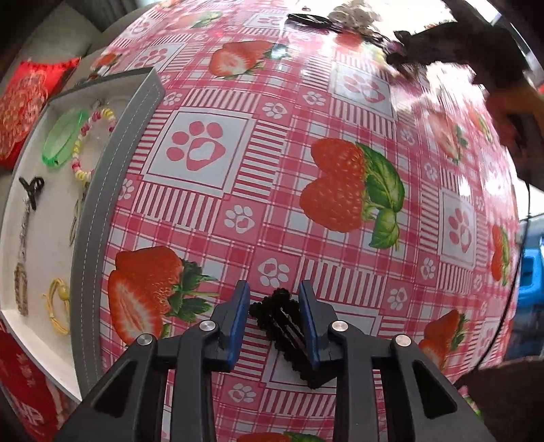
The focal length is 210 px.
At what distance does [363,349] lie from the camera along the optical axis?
60mm

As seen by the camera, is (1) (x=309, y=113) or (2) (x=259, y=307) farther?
(1) (x=309, y=113)

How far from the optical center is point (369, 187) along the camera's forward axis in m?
0.139

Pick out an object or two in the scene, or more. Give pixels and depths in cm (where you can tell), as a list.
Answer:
- bead bracelet [91,143]
- black fuzzy hair clip [282,326]: 11.7 cm
- green clip [63,139]
- grey-rimmed white tray [112,190]: 11.7 cm

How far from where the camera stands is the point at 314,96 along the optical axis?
5.84 inches

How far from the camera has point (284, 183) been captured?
0.134 metres

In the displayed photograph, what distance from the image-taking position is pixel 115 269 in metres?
0.118

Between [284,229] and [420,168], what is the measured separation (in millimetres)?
135

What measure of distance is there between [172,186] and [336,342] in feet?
0.434

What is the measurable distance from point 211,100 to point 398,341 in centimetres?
19.6

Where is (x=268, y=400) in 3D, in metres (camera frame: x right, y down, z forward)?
(-0.004, 0.119, 0.112)

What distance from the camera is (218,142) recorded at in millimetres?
136

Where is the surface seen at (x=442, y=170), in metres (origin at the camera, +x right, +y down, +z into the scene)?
(0.164, -0.060, 0.149)

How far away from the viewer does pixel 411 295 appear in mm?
129

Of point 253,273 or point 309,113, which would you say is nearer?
point 253,273

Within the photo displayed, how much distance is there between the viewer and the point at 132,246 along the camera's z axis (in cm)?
12.1

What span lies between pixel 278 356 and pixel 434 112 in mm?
294

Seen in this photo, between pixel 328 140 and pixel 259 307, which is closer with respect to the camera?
pixel 259 307
